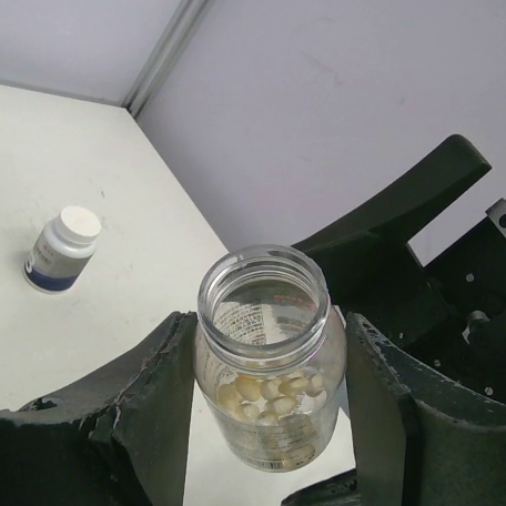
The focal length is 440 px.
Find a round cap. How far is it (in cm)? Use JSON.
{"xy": [77, 224], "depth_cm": 40.3}
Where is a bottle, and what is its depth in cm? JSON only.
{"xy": [264, 383], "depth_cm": 12.6}
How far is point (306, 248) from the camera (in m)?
0.18
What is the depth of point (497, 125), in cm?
51.5
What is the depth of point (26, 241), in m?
0.46
